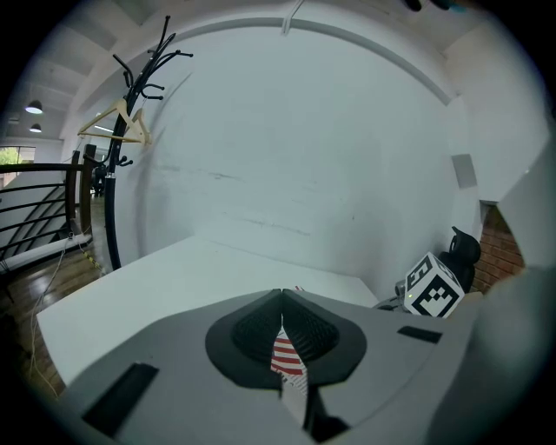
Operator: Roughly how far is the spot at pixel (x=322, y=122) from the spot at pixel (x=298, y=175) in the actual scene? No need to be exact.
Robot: About 10 inches
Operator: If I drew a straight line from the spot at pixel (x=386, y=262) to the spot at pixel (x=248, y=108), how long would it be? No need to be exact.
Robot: About 37 inches
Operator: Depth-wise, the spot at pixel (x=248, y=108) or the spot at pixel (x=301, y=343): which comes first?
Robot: The spot at pixel (x=301, y=343)
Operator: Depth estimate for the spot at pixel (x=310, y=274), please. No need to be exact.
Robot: About 19 inches
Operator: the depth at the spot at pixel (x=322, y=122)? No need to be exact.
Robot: About 17 inches
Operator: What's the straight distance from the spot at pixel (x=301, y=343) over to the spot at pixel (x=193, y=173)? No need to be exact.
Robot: About 25 inches
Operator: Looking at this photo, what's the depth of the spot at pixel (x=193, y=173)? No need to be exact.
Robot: About 19 inches
